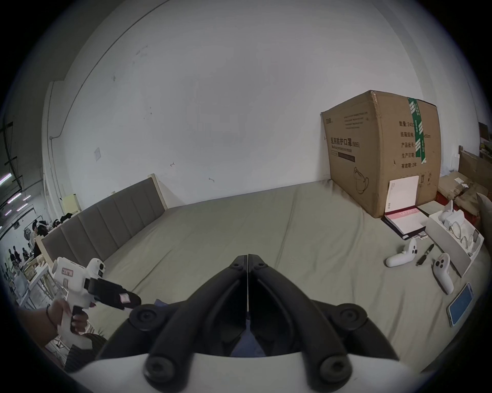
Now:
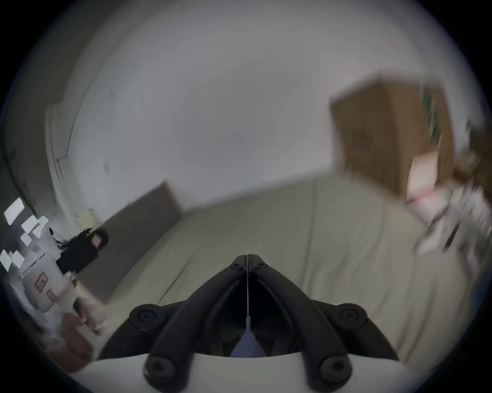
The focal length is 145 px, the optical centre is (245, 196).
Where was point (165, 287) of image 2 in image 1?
[140, 278]
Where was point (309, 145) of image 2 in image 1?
[295, 156]
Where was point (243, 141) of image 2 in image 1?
[232, 145]
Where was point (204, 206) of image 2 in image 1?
[187, 205]
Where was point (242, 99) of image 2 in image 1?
[237, 104]
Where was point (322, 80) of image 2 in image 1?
[316, 95]
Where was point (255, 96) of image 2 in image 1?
[249, 103]
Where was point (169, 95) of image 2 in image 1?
[168, 91]
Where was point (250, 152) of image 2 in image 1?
[238, 157]
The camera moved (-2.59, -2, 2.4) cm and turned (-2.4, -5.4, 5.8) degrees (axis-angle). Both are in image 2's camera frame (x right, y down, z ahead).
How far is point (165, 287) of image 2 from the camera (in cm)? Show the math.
Same point in image 1: (140, 278)
Lens distortion: too large to triangulate
Estimated depth ≈ 49.1 cm
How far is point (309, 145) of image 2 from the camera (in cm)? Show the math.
Same point in image 1: (295, 156)
Lens distortion: too large to triangulate
Estimated depth ≈ 91.9 cm
